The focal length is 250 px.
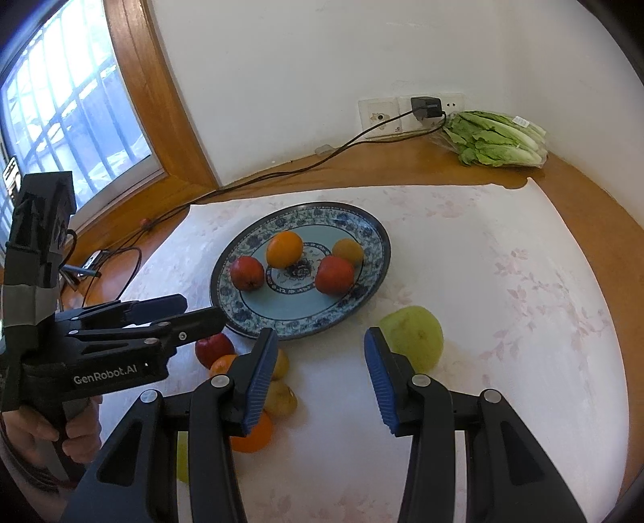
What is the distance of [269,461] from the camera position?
12.5 centimetres

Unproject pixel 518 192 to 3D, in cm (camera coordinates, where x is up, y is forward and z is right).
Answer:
(10.7, 25.1, 26.8)

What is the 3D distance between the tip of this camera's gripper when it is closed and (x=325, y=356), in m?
0.05

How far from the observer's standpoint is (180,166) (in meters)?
0.43

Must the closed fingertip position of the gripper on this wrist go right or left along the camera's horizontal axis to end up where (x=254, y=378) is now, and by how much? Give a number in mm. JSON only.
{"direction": "left", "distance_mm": 26}

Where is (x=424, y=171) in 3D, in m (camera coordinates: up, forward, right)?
(0.154, 0.342, 0.157)

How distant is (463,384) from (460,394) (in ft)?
0.26

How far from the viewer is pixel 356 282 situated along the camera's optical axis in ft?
0.68

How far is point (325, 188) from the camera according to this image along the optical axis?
1.203 feet

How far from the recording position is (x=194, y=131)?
395mm

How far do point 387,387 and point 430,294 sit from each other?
0.13 meters

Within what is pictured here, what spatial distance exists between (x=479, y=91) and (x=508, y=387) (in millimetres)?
652

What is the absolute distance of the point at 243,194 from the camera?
430mm

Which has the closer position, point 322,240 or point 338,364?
point 338,364

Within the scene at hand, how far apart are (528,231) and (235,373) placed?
28.9cm

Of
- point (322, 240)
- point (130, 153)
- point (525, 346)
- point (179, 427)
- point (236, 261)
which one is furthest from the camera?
point (130, 153)

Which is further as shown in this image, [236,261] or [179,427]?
[236,261]

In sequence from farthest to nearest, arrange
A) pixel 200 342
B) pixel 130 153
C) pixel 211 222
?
pixel 130 153 > pixel 211 222 > pixel 200 342

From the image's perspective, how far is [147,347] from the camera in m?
0.09

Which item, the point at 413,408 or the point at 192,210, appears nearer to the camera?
the point at 413,408

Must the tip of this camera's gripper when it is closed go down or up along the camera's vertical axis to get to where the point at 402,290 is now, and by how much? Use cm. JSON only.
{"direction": "up", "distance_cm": 2.0}

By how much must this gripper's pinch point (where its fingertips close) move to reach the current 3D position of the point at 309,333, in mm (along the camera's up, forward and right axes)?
(-7, 40, -10)

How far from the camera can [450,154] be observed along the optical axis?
368mm

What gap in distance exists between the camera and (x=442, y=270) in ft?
0.66

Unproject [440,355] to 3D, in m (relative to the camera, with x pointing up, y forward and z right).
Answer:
(-0.050, 0.129, 0.069)

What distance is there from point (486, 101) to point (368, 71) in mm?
326

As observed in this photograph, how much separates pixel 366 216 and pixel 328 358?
146mm
